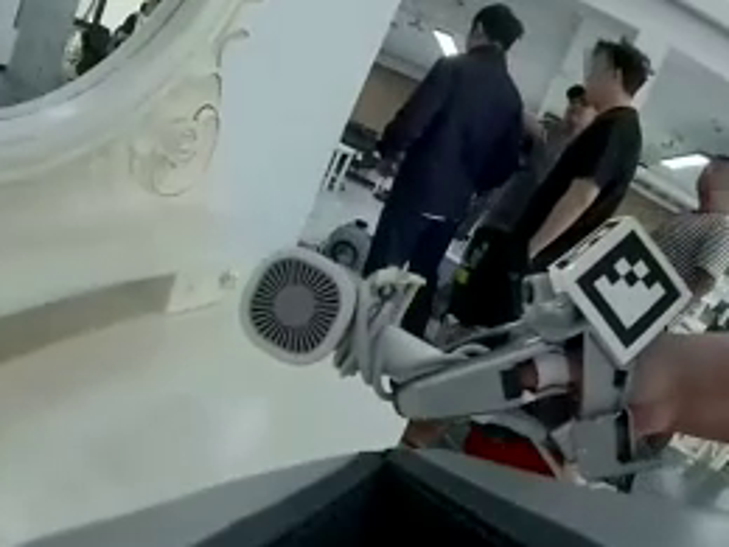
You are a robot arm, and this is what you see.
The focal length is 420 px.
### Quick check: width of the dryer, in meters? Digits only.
0.070

